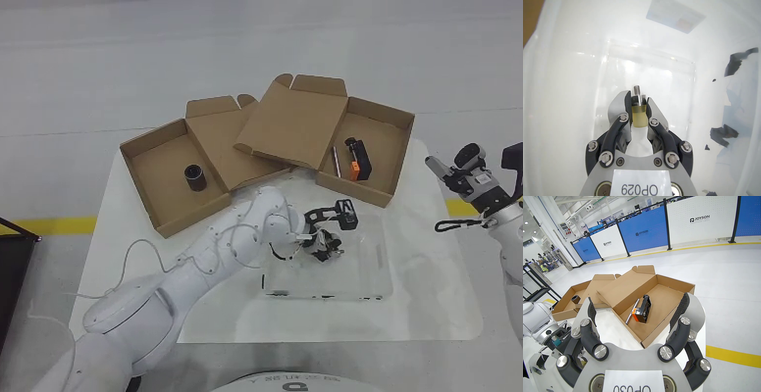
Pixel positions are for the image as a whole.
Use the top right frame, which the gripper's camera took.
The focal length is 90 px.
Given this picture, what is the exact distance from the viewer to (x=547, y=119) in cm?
13.7

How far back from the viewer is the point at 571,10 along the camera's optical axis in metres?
0.149

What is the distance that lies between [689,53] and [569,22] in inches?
9.75

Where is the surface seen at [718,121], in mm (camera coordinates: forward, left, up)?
(201, -191, -52)

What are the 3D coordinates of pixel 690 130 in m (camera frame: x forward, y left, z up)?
(0.185, -0.110, -0.066)

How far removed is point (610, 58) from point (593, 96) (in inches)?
2.91

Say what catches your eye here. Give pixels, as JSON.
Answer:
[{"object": "small stud", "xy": [639, 113]}]

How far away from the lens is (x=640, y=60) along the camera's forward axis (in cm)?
16.9

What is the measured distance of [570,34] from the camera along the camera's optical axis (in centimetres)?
14.8

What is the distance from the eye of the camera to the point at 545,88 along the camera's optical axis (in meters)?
0.137

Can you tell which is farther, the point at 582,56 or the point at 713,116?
the point at 713,116

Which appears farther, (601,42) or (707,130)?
(707,130)

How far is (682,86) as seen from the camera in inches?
7.31

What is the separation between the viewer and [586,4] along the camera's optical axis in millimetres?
155

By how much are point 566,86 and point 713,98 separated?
0.299 m

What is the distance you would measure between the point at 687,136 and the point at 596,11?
311mm

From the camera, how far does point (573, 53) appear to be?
0.488 feet
